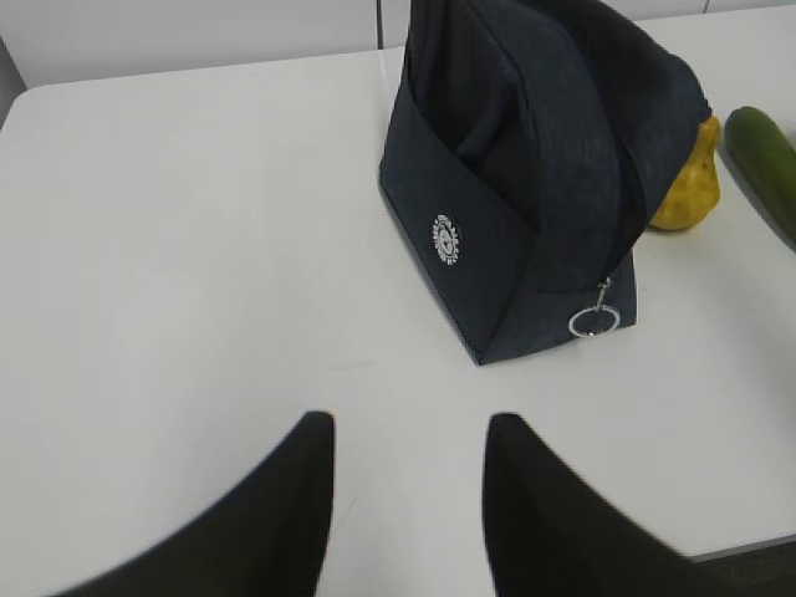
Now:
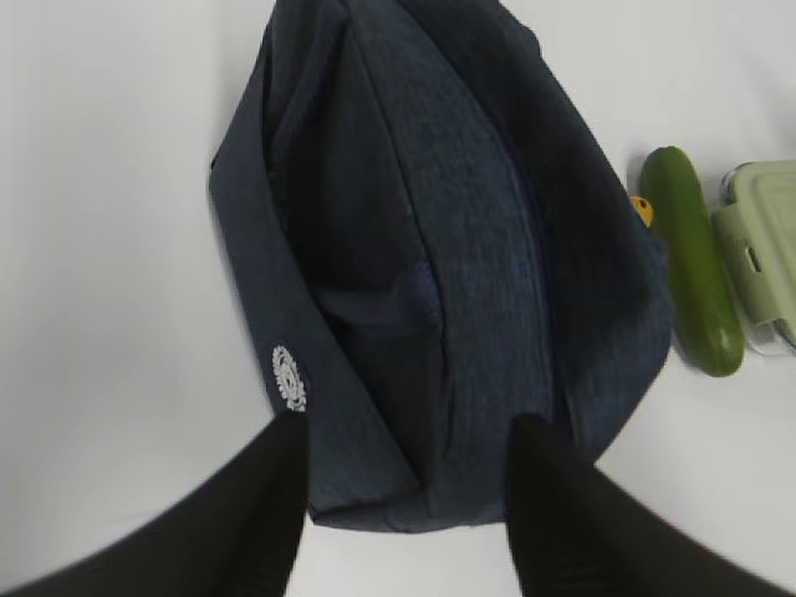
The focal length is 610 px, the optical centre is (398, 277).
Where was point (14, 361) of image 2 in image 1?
[268, 253]
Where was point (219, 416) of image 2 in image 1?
[400, 277]
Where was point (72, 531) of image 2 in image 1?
[310, 337]
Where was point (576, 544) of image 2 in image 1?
on the gripper
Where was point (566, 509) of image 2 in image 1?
on the gripper
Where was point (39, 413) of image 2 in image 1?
[284, 278]
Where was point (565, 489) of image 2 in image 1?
on the gripper
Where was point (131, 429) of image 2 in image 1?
[342, 285]
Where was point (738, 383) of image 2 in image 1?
out of view
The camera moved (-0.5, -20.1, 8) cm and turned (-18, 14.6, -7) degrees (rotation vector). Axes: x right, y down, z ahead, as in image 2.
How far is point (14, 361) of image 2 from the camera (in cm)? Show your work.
In image 1: (268, 253)
Lens distortion: small
Without the rotation = (268, 253) rotated by (18, -14.6, 7) degrees = (92, 9)
Disparity in y = 9 - 361 = -352 px
Pixels from centre = 9 - 277 = -268 px
Depth = (focal length · move down - pixels from centre · move ahead) / disparity = (610 · (-20.1) - (-268) · 8) / (-352) = (-12261 - (-2144)) / (-352) = -10117 / (-352) = 28.7 cm
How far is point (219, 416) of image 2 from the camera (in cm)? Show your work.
In image 1: (400, 277)
Lens distortion: small
Without the rotation = (400, 277) rotated by (18, -14.6, 7) degrees = (249, 65)
Disparity in y = 65 - 416 = -351 px
Pixels from centre = 65 - 277 = -212 px
Depth = (focal length · move down - pixels from centre · move ahead) / disparity = (610 · (-20.1) - (-212) · 8) / (-351) = (-12261 - (-1696)) / (-351) = -10565 / (-351) = 30.1 cm
